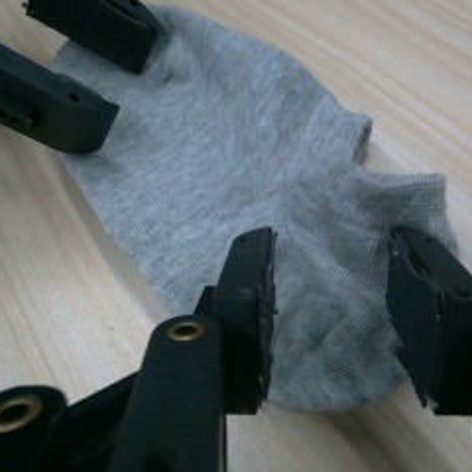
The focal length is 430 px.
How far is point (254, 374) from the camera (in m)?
0.07
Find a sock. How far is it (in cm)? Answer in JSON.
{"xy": [211, 156], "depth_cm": 14.3}
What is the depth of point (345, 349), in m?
0.10
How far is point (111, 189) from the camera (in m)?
0.14
